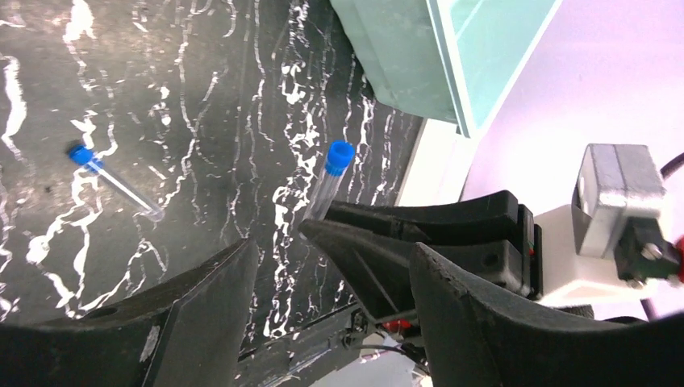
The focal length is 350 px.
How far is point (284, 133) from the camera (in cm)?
38.0
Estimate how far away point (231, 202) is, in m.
0.356
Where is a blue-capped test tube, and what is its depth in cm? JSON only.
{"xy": [81, 156], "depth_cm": 24.3}
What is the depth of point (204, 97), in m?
0.304
